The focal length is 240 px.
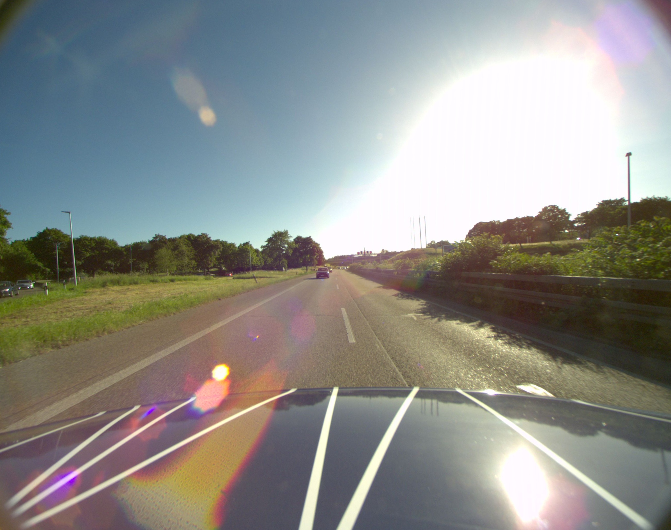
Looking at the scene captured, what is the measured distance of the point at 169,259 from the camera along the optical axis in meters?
41.8

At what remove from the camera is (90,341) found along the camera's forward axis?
18.8 feet

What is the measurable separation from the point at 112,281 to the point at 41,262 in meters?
63.0

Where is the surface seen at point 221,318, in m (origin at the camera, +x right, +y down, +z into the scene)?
(-3.93, 1.86, 8.16)

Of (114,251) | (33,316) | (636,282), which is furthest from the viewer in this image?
(114,251)

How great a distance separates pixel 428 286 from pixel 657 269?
29.1 ft

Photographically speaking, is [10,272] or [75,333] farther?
[10,272]

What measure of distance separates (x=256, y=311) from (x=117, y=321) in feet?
13.4

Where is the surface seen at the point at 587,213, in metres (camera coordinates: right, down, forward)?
(72.90, -14.86, 68.61)

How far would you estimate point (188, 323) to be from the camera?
7.55 meters

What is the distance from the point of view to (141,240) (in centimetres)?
7148

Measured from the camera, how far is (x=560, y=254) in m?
55.5

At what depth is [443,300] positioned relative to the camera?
10467 mm

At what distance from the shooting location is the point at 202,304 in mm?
10975

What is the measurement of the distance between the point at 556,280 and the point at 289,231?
70.1m

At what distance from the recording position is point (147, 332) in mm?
6629

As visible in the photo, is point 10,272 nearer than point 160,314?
No

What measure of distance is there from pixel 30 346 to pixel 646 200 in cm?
9690

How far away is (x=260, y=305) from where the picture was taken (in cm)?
1078

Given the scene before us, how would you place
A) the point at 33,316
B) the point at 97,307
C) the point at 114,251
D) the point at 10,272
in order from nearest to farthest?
the point at 33,316, the point at 97,307, the point at 10,272, the point at 114,251

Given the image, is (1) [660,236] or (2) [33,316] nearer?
(1) [660,236]

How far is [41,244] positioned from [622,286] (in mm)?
107669

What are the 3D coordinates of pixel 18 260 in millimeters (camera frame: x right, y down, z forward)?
(-73267, -985, 55321)
